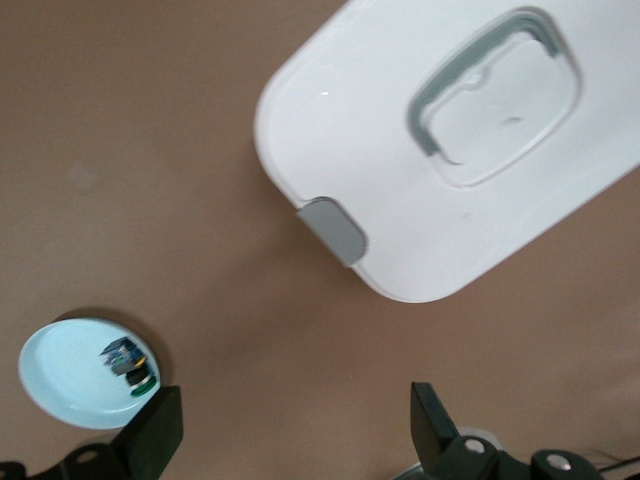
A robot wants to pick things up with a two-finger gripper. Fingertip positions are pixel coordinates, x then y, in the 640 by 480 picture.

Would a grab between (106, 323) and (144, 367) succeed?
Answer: No

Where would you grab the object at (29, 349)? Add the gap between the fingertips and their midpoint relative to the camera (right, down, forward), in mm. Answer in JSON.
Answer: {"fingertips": [[28, 329], [50, 342]], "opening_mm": 31, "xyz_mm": [-385, 125, 521]}

